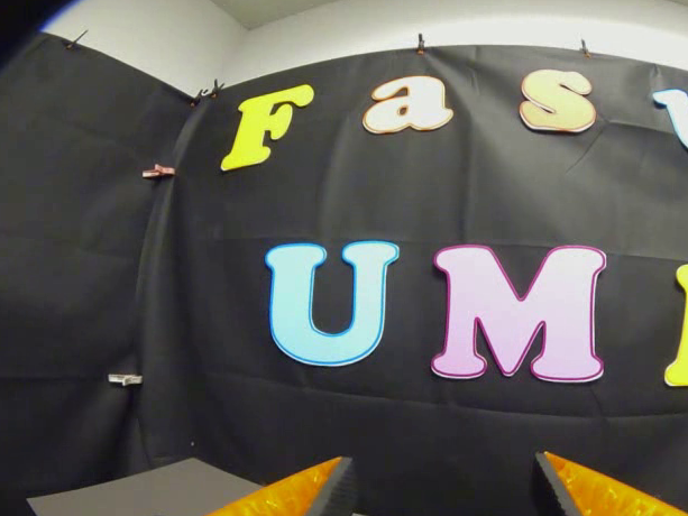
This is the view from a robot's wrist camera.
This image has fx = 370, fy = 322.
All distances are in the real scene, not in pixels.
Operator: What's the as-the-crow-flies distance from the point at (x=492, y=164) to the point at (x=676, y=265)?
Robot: 50.1cm.
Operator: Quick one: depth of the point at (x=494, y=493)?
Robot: 58.8cm.
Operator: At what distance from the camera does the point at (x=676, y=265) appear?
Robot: 55.5cm.
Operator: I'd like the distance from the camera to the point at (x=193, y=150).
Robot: 123.5cm.
